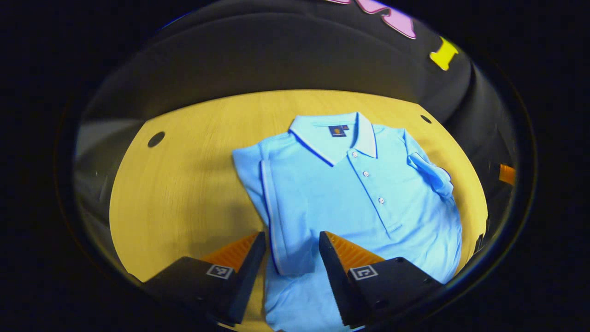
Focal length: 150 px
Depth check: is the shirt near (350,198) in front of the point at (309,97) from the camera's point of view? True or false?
true
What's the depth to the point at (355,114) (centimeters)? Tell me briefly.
The camera sees the point at (355,114) at a depth of 27.5cm.
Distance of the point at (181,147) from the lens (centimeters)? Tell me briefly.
From where the picture was taken, the point at (181,147) is about 22.1cm away.
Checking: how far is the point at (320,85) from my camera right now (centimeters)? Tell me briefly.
The point at (320,85) appears at a camera distance of 33.9cm.
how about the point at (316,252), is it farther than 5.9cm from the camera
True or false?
true
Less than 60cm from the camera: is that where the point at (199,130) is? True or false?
true
